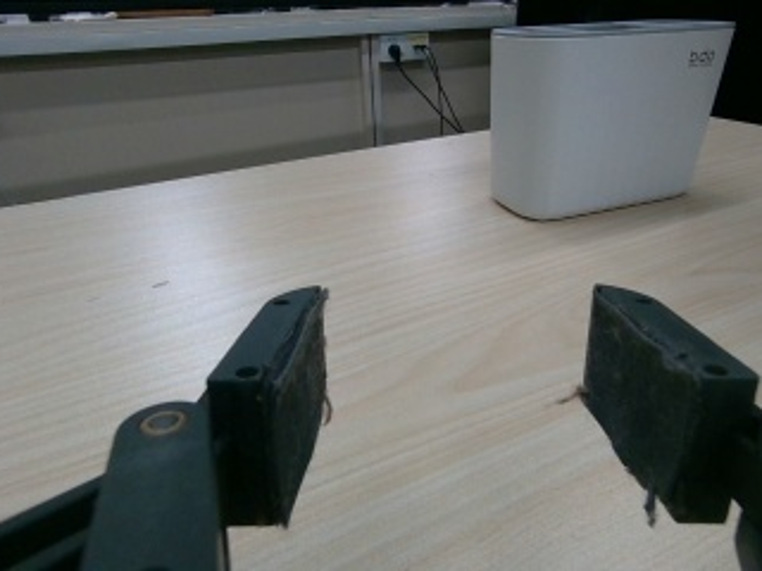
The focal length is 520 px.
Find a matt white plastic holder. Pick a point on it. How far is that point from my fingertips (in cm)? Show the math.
Where the fingertips would meet: at (460, 319), depth ~ 11.4 cm
Matt white plastic holder: at (603, 89), depth ~ 30.1 cm
Ahead = object depth - fingertip depth = 30.1 - 11.4 = 18.7 cm
Right of the fingertips ~ 9.9 cm
Down from the fingertips ~ -12.2 cm
Straight-line distance = sqrt(ahead**2 + right**2 + down**2) = sqrt(18.7**2 + 9.9**2 + (-12.2)**2) = 24.4 cm
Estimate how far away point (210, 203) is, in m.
0.39
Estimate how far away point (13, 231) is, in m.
0.35
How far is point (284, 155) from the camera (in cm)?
162.3
